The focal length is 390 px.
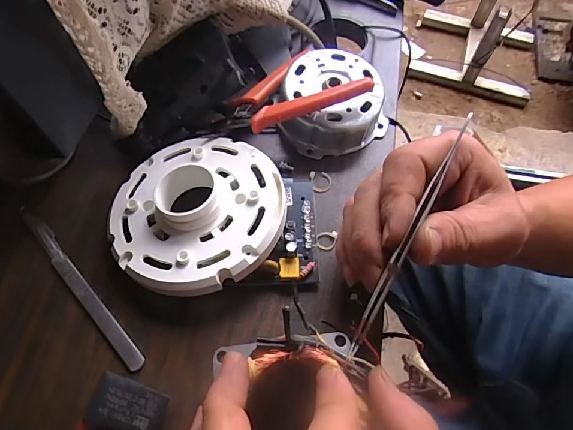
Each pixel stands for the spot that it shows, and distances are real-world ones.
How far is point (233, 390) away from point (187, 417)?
0.235 feet

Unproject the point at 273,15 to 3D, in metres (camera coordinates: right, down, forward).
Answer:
(-0.012, -0.162, 0.322)

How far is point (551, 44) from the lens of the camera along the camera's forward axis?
168.3 centimetres

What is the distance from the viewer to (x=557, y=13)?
1784 millimetres

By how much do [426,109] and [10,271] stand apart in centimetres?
150.2

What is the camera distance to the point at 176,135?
280mm

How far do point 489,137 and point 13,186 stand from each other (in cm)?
135.1

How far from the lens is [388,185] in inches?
7.56

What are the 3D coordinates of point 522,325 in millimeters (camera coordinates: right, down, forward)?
(276, 131, 459)

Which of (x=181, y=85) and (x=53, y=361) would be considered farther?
(x=181, y=85)

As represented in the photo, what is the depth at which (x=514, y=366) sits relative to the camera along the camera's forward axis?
43.0 centimetres

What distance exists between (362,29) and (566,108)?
149.3cm

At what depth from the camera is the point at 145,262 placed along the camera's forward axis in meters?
0.23

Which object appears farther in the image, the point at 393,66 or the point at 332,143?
the point at 393,66

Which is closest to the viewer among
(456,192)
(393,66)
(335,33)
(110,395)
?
(110,395)

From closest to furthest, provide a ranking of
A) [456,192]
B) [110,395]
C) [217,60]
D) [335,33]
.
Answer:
[110,395]
[456,192]
[217,60]
[335,33]

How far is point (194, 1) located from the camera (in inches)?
10.66

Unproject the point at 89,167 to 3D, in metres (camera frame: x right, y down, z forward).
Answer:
(-0.145, -0.034, 0.282)

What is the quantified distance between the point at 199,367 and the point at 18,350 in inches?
4.31

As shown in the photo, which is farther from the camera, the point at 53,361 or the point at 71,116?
the point at 53,361

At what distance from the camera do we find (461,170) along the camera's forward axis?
20.6 centimetres

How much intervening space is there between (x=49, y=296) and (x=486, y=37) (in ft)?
5.06

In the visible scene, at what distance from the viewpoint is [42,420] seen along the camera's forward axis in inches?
7.93
